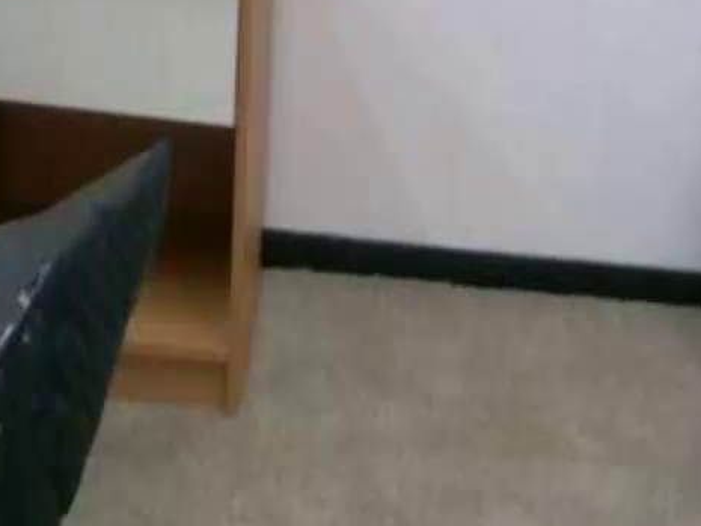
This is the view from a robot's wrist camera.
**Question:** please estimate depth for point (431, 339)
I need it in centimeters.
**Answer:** 108.3

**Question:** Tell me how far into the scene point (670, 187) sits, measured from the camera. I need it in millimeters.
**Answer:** 1181

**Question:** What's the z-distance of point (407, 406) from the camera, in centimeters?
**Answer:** 95.9

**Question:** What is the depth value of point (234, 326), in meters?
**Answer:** 0.890

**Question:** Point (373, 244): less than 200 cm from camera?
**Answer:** yes

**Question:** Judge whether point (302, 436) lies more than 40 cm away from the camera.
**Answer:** yes

